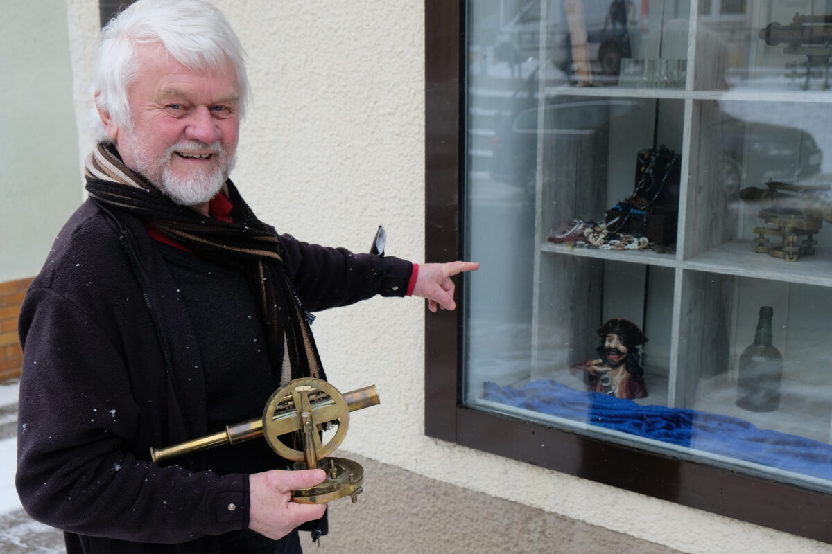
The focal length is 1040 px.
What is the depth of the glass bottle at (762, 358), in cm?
232.1
